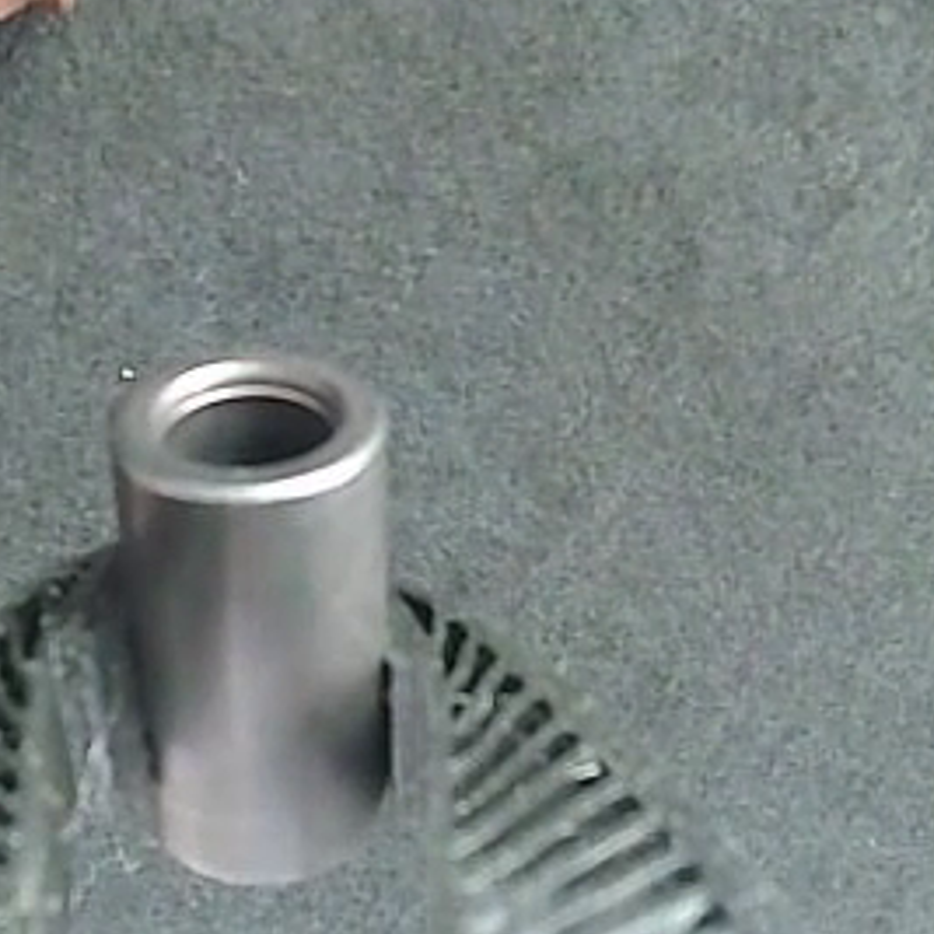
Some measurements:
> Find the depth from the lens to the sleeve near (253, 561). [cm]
10.5 centimeters
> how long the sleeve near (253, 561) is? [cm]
4.1 centimeters
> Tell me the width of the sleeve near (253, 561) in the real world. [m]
0.019 meters
